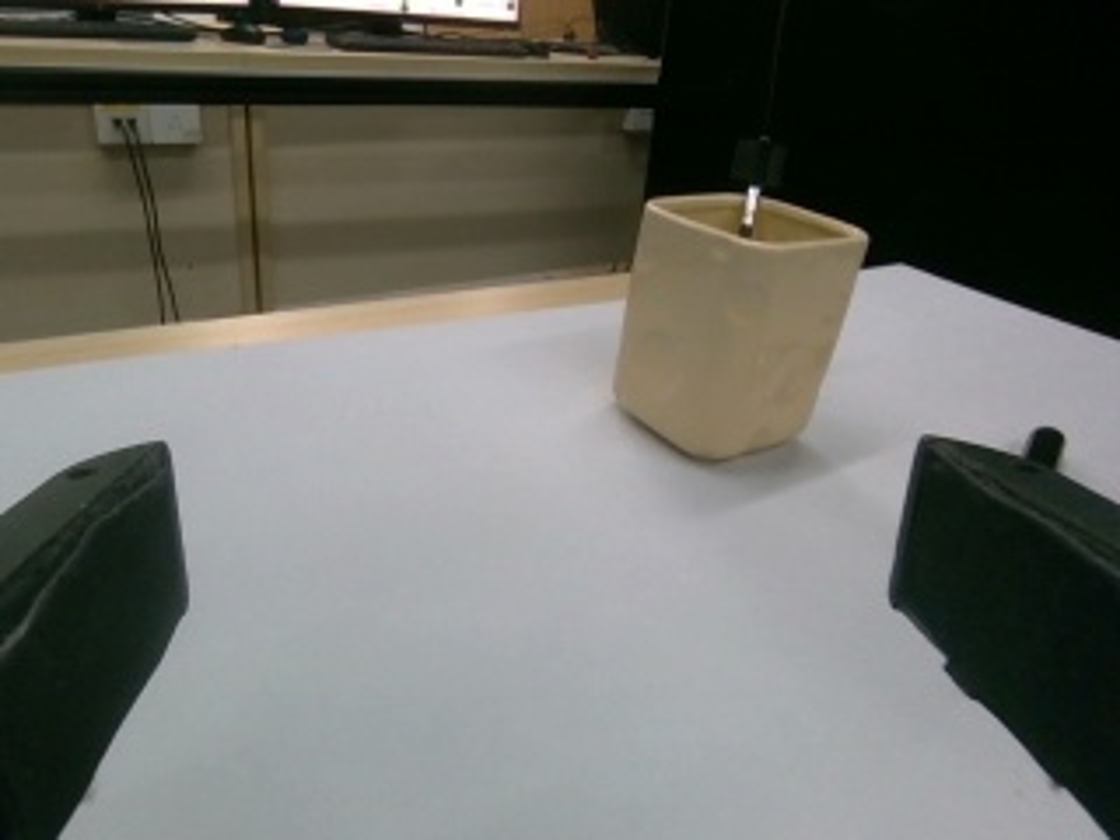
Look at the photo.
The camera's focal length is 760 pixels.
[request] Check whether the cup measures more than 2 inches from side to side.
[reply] yes
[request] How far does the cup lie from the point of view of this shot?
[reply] 12 inches
